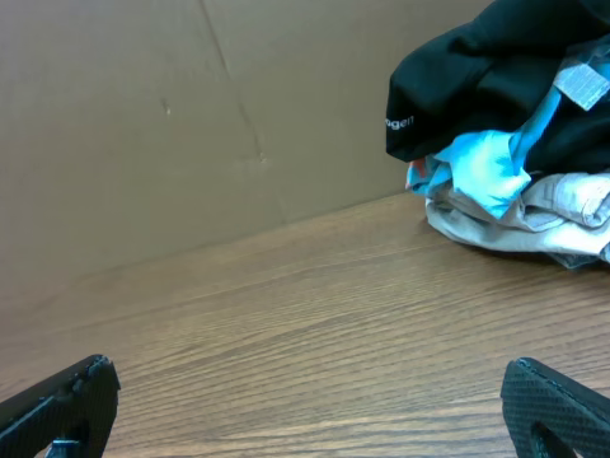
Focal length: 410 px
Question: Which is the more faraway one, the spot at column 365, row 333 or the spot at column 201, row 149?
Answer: spot at column 201, row 149

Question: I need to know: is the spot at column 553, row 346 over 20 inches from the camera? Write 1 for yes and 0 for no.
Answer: 0

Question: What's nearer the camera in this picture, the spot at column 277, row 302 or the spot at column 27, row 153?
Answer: spot at column 277, row 302

